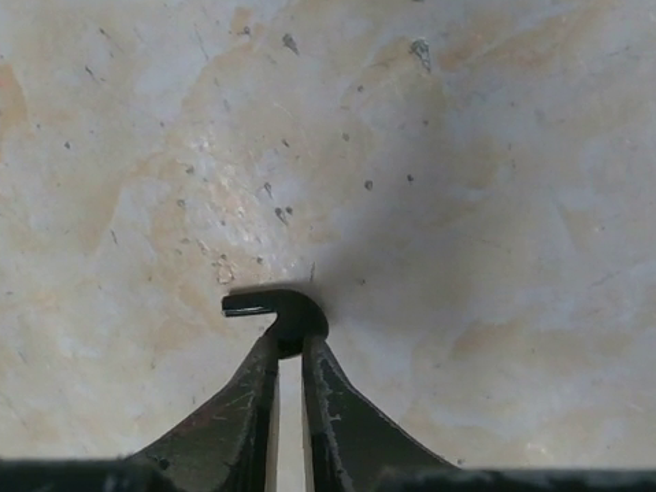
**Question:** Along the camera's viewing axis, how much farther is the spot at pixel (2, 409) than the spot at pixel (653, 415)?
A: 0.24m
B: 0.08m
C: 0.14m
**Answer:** B

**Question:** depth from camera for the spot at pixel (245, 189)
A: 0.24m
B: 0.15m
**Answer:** B

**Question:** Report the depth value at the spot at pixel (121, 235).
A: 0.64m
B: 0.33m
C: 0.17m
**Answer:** C

